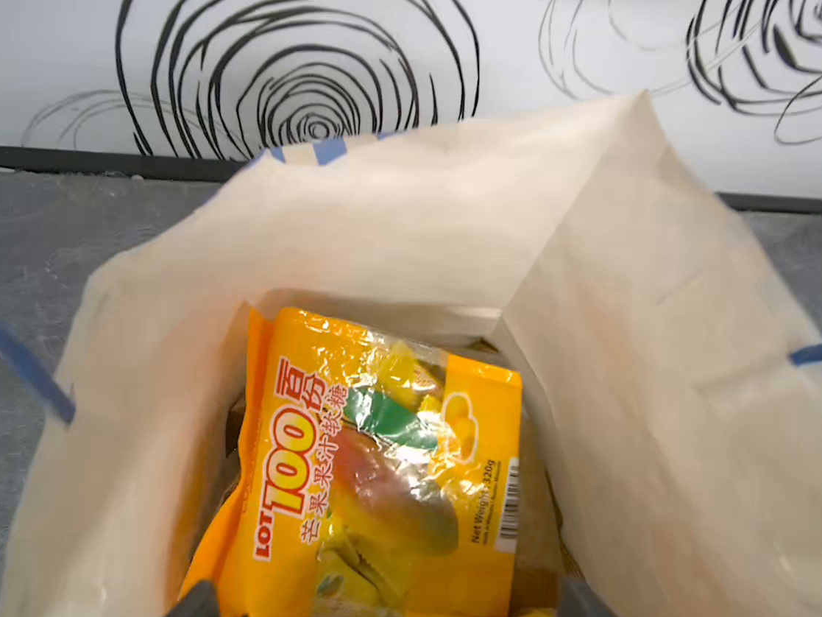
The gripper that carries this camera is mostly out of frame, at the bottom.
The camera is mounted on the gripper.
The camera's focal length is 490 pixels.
Laterally, the yellow pack at (360, 537) lies away from the gripper tips by 14 millimetres to the left.
